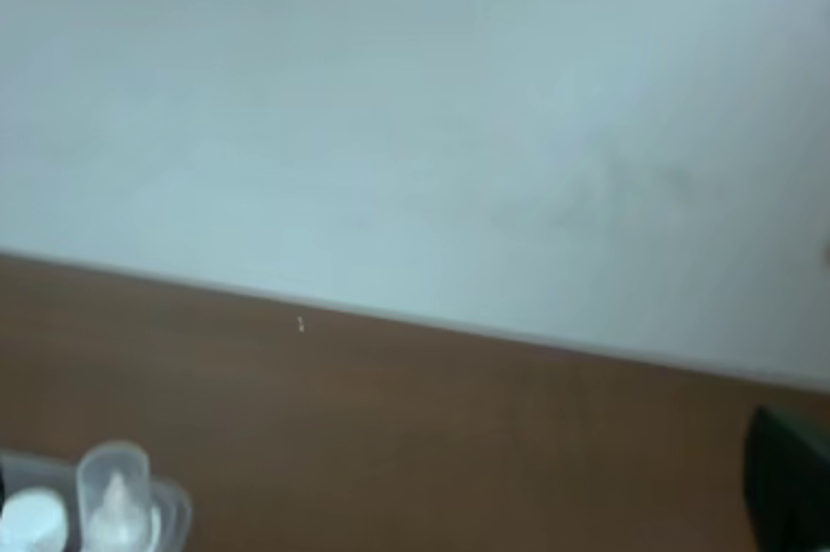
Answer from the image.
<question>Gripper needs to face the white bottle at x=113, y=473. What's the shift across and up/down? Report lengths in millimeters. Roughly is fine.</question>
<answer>left: 101, then down: 165</answer>
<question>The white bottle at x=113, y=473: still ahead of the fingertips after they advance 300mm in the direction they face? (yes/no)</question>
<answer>no</answer>
